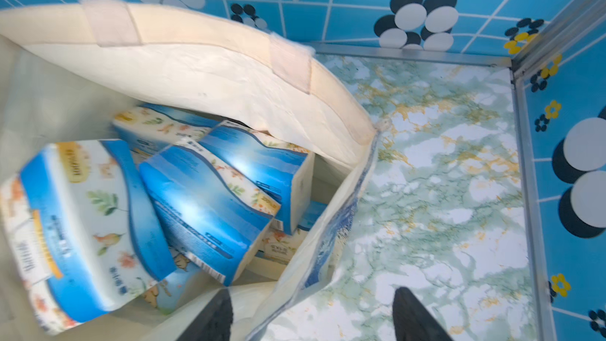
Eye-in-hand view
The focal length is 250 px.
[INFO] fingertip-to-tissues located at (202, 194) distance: 0.17 metres
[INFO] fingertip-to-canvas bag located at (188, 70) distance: 0.20 metres
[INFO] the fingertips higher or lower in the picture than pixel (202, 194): lower
